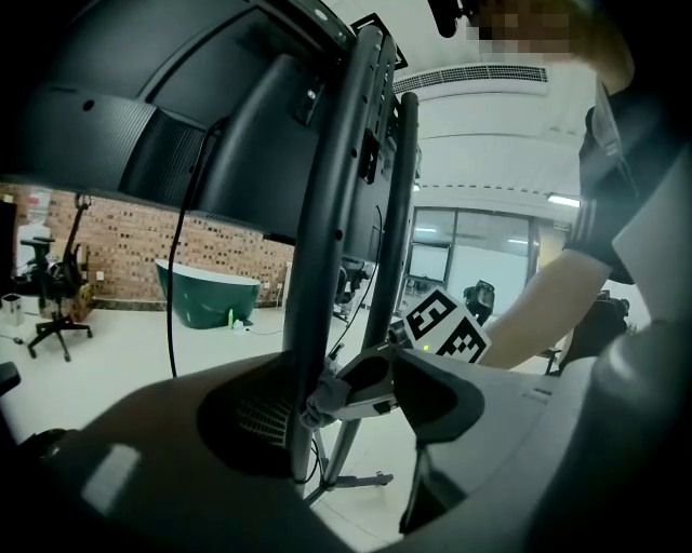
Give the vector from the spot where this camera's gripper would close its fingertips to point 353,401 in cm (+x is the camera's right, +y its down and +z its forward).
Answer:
(0.0, 7.2, 2.5)

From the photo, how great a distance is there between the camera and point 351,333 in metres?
2.40

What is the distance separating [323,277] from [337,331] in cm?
236.5

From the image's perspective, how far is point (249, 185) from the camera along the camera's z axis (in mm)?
166

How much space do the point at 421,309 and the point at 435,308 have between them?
0.02 meters

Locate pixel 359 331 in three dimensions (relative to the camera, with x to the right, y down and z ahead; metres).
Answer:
(0.229, 0.942, 2.534)

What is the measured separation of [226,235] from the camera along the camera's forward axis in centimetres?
195.4

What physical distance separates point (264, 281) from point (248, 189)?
2.70 metres

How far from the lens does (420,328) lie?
0.456ft

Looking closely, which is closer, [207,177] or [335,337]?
[207,177]

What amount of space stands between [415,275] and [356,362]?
382.8 centimetres

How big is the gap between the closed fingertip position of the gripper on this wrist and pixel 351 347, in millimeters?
2050

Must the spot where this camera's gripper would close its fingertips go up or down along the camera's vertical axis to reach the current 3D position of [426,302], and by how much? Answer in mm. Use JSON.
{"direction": "up", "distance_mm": 22}

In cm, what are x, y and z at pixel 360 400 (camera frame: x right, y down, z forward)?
(1.5, 12.2, 13.3)

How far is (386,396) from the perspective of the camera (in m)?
0.12

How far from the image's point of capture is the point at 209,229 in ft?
5.76

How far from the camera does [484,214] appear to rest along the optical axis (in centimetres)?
281.6

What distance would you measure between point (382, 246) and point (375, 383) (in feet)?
0.84

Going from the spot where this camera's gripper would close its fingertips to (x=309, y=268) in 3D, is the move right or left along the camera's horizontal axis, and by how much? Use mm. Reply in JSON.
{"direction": "left", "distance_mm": 41}

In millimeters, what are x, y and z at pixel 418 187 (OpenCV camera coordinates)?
(1278, -1484, 2509)

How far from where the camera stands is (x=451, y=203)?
10.169 ft

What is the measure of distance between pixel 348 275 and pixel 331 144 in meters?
2.61

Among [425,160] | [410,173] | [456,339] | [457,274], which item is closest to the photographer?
[456,339]

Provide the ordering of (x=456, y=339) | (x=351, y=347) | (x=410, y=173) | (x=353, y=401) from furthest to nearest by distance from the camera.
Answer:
(x=351, y=347) > (x=410, y=173) > (x=353, y=401) > (x=456, y=339)

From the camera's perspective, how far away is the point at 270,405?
63 mm

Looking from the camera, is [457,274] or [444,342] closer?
[444,342]

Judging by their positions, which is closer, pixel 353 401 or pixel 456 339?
pixel 456 339
